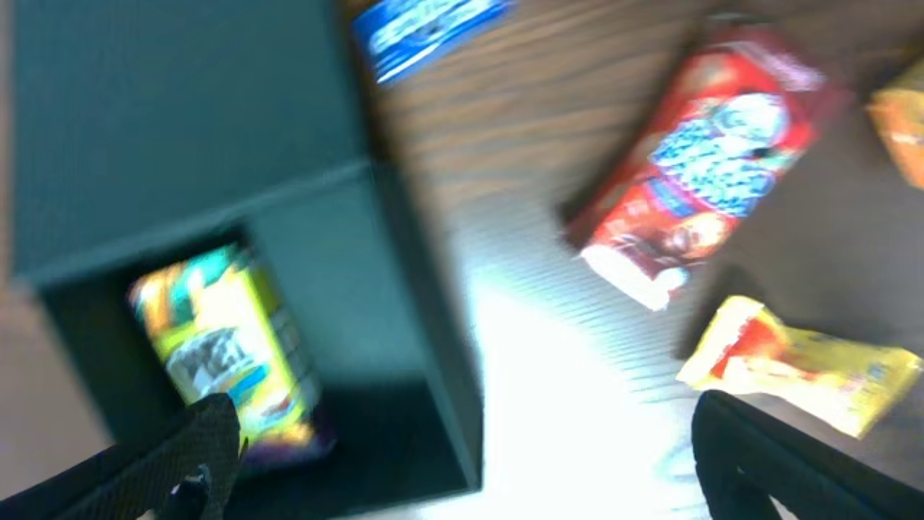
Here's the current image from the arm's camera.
the box located at [191, 139] side-to-side offset from the gripper axis = left by 13.8 cm
left/right shift for the blue Eclipse pack = left by 2.8 cm
gap fingertips the yellow-red snack packet located at [842, 377] = 28.9 cm
forward reach from fingertips to the blue Eclipse pack = 21.0 cm
gripper advance to level with the box located at [191, 139] = 17.0 cm
